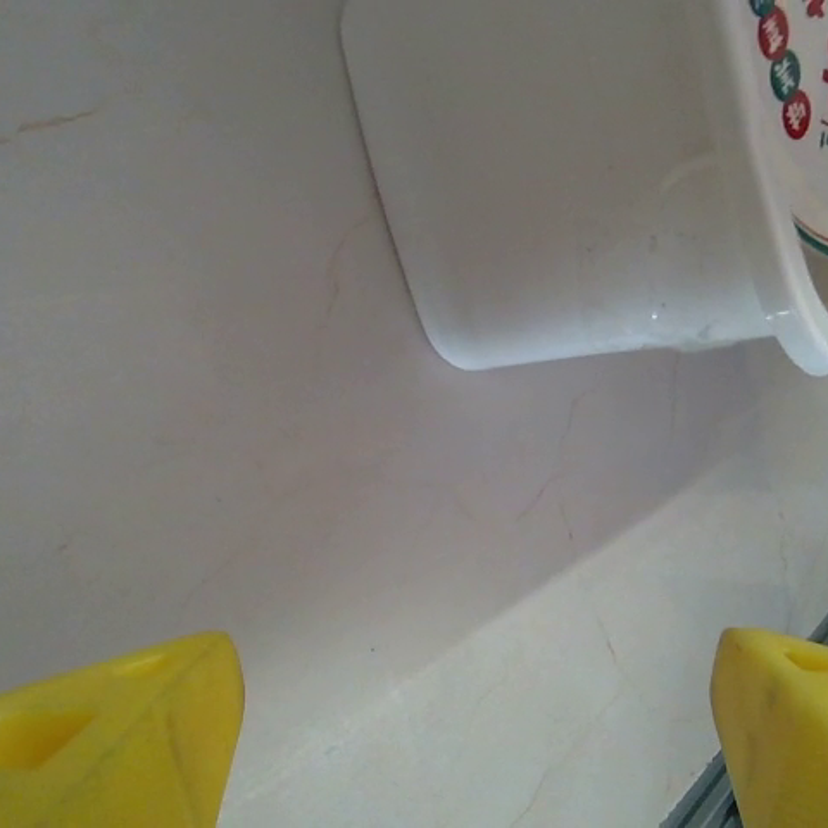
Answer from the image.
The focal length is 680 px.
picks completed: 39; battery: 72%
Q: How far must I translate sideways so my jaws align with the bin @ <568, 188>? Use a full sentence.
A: The TCP must translate sideways to align with the bin @ <568, 188>, by 0.034 m to the right.
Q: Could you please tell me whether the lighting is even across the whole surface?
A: No, part of the surface is in shadow while another part is brighter.
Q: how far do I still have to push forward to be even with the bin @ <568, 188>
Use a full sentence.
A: Moving straight along its axis, the tool tip reaches the level of the bin @ <568, 188> after 0.183 m.
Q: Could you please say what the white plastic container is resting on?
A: It is resting on a pale surface with faint, vein-like markings.
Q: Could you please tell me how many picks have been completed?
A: 39 picks
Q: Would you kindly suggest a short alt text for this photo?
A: White tub on a pale surface, between yellow gripper fingers
